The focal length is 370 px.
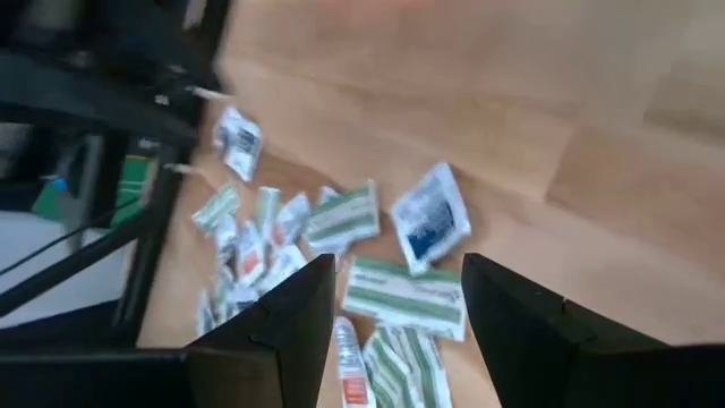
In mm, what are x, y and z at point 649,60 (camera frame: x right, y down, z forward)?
(115, -59, 148)

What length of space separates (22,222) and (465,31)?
3493 mm

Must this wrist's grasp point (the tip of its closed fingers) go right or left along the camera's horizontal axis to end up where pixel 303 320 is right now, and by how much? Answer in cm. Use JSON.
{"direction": "left", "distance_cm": 2.3}

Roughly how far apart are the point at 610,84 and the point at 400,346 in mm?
170

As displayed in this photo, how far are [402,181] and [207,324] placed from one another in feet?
0.939

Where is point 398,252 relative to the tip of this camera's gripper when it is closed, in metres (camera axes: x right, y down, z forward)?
(0.008, 0.011, 0.118)

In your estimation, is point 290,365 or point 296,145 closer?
point 290,365

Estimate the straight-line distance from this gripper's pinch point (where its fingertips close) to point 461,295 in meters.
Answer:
0.094

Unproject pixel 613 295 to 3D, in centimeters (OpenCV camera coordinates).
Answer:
(9.8, 3.7, 14.6)

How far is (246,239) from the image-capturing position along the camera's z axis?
35.7cm

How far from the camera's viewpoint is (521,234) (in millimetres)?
175

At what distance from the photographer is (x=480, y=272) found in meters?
0.090

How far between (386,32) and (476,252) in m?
0.168

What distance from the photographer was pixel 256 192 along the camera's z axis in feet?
1.188

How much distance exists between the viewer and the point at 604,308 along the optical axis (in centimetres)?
14.7

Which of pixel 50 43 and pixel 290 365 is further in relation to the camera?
pixel 50 43

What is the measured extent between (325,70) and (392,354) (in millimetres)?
225

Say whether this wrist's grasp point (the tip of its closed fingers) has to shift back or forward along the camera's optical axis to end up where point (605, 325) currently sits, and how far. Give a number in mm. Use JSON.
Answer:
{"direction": "back", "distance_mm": 46}

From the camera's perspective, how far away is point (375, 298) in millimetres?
232

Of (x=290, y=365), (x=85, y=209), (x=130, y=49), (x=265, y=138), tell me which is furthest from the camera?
(x=85, y=209)

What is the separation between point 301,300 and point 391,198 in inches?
6.55

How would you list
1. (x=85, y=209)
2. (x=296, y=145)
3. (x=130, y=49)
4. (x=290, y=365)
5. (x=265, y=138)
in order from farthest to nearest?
1. (x=85, y=209)
2. (x=265, y=138)
3. (x=296, y=145)
4. (x=130, y=49)
5. (x=290, y=365)

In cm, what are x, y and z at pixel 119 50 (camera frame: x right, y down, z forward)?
(-11.2, -6.9, 16.3)

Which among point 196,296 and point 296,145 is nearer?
point 296,145

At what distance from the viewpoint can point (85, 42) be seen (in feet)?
0.522

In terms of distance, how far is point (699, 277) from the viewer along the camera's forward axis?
0.423 feet

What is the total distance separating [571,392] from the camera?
0.191ft
